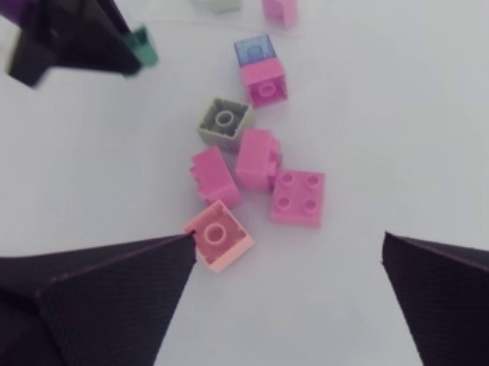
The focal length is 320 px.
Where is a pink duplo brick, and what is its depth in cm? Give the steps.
Position in the image: (217, 189)
Opposite edges: (200, 154), (225, 204)
Size in the image = sqrt((225 - 200)^2 + (204 - 154)^2) = 56 px
Physical size ≈ 3.6 cm
Distance from the camera = focal length * physical size / size in the image = 320 * 3.6 / 56 = 20.6 cm
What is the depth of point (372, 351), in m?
0.162
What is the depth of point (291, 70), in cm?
27.1
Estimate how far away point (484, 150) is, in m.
0.222
